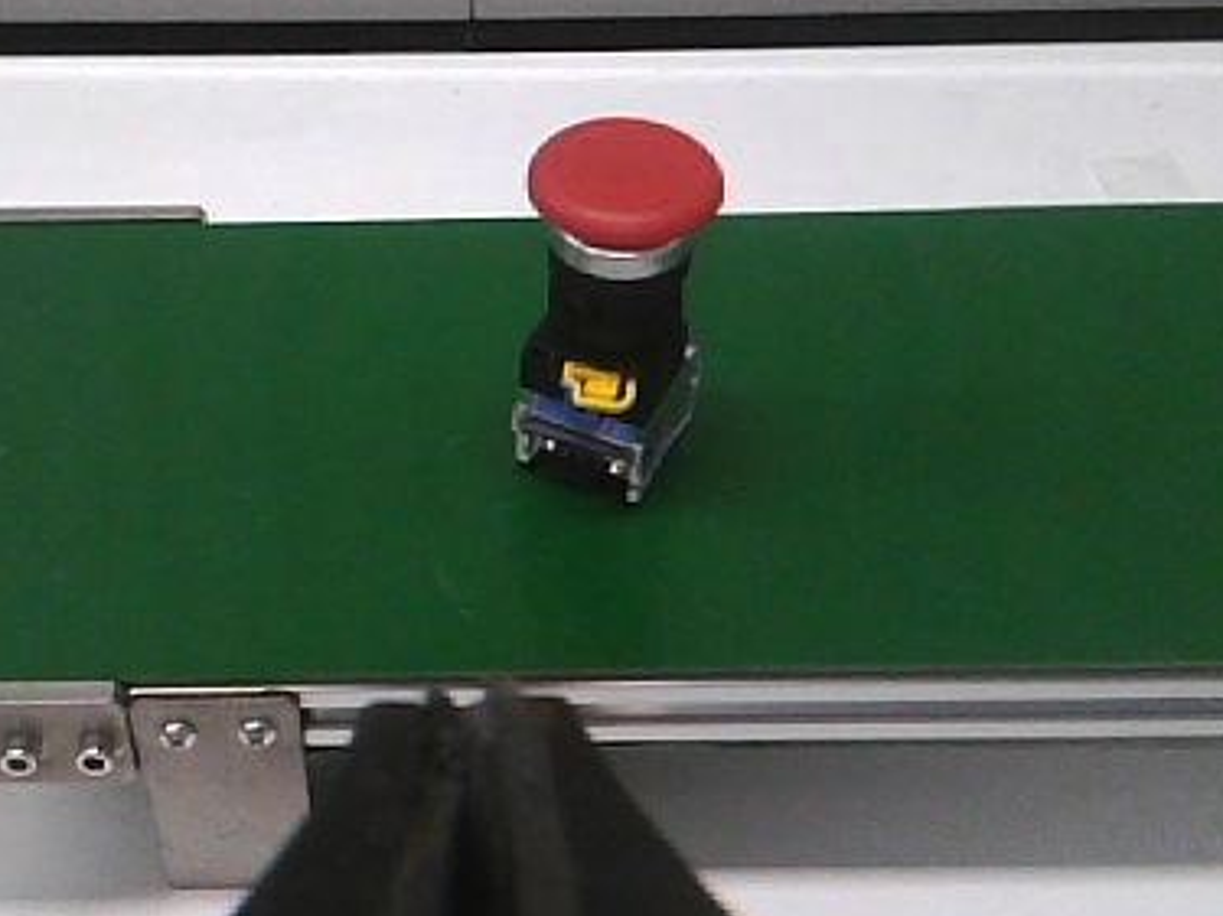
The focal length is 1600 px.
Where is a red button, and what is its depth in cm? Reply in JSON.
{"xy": [631, 184], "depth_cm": 30.7}
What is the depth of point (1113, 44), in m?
0.606
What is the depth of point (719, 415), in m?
0.368
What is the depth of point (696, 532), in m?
0.342
